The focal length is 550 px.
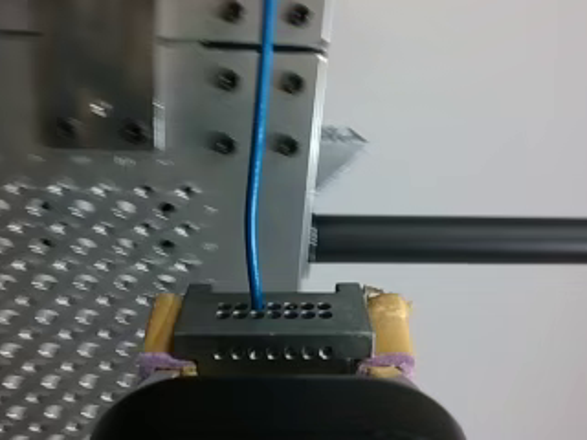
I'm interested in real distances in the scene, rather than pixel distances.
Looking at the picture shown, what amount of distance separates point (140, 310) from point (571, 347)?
0.278 m

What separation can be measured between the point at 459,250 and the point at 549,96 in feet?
0.321

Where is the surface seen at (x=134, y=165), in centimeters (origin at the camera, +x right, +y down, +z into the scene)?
(-7.7, -2.6, 26.4)

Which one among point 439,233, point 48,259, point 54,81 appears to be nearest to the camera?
point 54,81

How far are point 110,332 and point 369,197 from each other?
0.164m

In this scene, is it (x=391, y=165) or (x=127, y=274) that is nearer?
(x=127, y=274)

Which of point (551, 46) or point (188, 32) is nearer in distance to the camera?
point (188, 32)

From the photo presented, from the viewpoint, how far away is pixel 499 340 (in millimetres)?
361

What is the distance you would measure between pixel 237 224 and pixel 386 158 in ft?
0.316

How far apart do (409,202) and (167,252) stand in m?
0.144

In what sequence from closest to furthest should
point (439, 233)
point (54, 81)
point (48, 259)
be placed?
point (54, 81)
point (48, 259)
point (439, 233)

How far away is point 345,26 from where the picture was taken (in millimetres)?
288

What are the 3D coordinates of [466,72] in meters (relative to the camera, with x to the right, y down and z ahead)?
(0.093, -0.079, 0.304)

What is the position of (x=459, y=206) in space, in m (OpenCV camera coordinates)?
(0.099, -0.008, 0.335)

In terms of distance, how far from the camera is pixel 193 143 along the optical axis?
0.265 meters

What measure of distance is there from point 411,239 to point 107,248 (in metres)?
0.172

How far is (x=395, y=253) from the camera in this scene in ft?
1.073

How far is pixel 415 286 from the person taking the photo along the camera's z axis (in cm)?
34.2

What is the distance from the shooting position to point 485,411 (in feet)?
1.251

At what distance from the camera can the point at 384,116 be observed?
1.012 feet

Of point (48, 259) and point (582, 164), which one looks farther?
point (582, 164)

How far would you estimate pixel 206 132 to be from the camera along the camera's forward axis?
0.867 ft

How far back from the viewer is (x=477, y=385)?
1.222 feet
